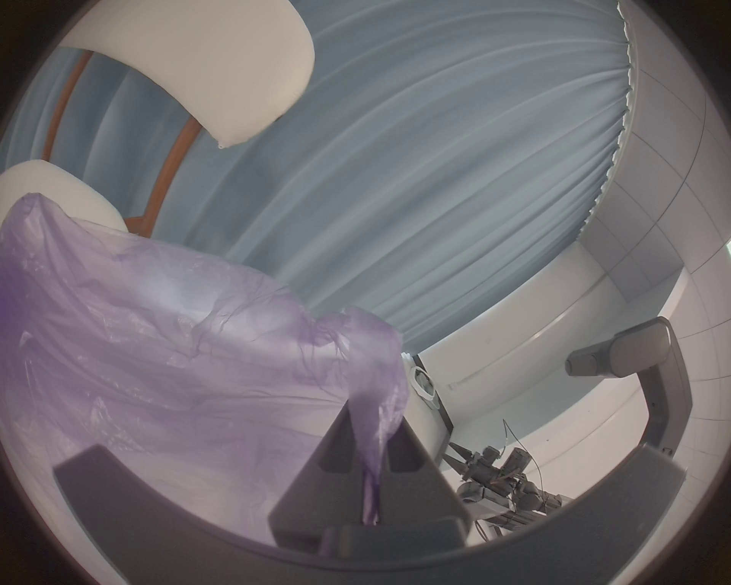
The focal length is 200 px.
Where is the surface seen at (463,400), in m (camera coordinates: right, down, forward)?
(1.196, 1.293, 2.059)

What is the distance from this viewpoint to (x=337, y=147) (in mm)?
373

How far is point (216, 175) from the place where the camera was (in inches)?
13.54

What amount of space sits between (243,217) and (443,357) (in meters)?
2.528

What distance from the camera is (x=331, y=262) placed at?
27.91 inches

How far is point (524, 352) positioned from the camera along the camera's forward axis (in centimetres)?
189.5

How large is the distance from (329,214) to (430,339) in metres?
1.972

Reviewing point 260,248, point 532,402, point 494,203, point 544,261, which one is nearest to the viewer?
point 260,248

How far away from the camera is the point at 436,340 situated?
227.0cm

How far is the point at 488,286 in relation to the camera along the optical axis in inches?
59.64

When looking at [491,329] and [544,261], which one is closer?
[544,261]

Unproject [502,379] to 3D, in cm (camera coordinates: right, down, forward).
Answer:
(163.1, 102.5, 193.9)

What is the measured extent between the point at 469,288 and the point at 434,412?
4.957ft

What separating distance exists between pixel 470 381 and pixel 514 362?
57.9 centimetres

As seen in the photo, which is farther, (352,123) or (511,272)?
(511,272)

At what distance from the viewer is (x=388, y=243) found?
0.669m

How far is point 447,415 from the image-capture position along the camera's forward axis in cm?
206.0

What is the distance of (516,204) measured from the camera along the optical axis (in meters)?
0.783

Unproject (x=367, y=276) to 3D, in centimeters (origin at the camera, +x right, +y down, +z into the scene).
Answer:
(1.4, -7.4, 88.4)

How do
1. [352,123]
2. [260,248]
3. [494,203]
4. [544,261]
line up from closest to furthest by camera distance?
[352,123] < [260,248] < [494,203] < [544,261]

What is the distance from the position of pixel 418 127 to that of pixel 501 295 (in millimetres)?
2143

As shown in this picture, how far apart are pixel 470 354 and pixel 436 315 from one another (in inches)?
44.68

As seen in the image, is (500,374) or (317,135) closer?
(317,135)
